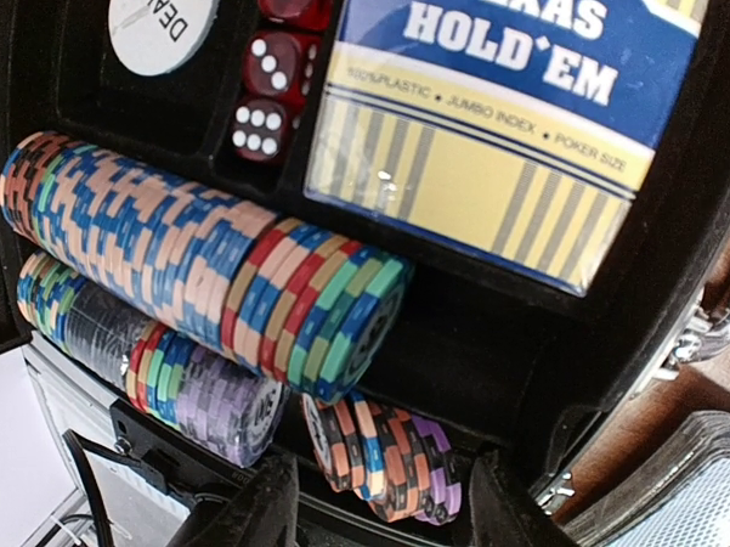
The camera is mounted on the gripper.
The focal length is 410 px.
Operator: Wiping the photo from its left edge toward its right edge, which gets reached sooner, the white dealer disc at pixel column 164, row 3 or the red dice at pixel column 279, row 57?
Robot: the white dealer disc
Operator: Scanning the picture left to right like English text, which would you reach first, the white dealer disc or the red dice at pixel column 279, row 57?
Robot: the white dealer disc
